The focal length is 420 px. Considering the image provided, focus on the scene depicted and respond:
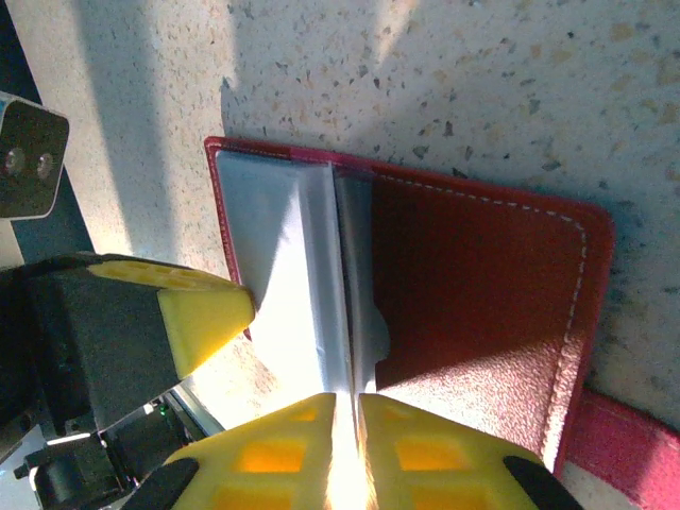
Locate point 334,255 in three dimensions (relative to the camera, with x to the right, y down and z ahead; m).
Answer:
(-0.002, -0.001, 0.126)

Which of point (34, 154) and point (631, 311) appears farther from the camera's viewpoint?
point (34, 154)

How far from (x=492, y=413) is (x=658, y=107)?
0.253 ft

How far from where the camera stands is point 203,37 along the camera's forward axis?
16.4cm

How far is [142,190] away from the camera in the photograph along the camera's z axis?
304 mm

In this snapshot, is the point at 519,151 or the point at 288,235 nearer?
the point at 519,151

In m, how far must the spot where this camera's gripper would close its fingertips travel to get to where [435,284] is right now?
0.039

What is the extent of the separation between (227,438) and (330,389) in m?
0.082

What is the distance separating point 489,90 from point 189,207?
0.195 m

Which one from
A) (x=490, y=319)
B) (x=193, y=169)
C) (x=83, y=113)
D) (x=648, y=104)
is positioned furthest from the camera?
(x=83, y=113)

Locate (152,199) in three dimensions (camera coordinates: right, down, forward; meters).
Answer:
(-0.133, -0.042, 0.292)

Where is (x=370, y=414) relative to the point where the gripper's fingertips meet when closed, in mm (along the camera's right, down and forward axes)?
(4, -5, -15)

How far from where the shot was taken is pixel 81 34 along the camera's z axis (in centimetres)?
29.6

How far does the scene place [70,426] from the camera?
0.153 m

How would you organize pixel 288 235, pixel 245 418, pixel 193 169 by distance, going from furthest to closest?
1. pixel 245 418
2. pixel 193 169
3. pixel 288 235

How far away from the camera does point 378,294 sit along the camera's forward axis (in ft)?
0.411

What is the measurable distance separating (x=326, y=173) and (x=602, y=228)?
0.070 m

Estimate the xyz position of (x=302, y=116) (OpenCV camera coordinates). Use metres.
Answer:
(-0.012, -0.045, 0.132)

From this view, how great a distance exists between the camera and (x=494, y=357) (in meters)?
0.100

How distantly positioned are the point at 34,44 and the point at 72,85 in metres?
0.140

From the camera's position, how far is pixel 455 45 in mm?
86

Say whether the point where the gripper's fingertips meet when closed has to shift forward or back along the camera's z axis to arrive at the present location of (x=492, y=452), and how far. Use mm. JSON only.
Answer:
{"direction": "back", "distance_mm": 29}

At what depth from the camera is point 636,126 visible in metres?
0.067

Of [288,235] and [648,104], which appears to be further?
[288,235]

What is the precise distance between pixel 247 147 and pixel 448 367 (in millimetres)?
108

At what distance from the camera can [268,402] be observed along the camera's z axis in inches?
9.63

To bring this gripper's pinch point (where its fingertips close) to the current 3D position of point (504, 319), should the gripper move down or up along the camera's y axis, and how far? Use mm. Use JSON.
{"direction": "up", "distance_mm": 21}
